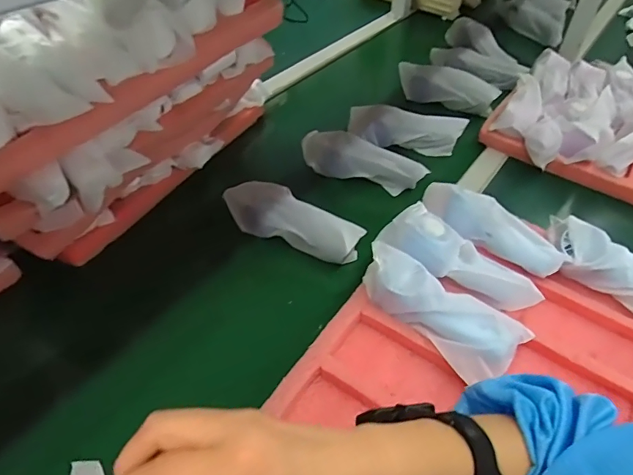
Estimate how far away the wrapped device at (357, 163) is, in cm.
70.6
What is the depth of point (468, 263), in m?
0.503
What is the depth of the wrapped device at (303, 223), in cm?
60.3
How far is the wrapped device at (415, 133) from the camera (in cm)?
77.6
